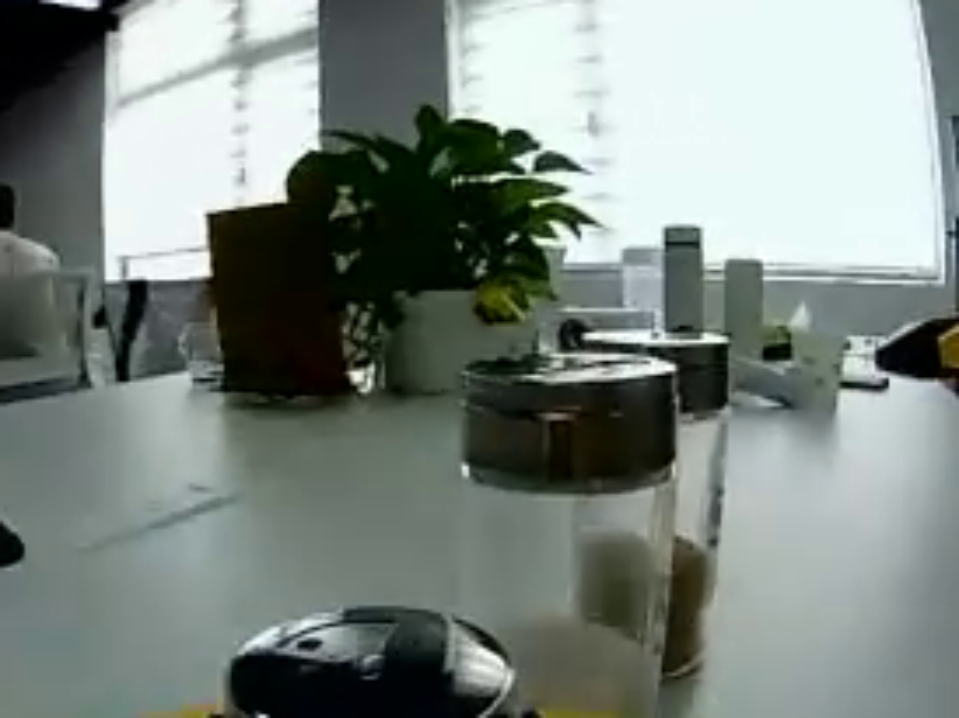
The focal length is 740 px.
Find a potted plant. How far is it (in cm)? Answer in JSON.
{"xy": [439, 218], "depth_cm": 88.3}
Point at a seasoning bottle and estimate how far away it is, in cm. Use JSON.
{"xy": [572, 436], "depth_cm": 15.3}
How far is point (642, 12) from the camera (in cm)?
220.7
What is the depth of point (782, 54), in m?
1.95
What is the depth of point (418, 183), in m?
0.89
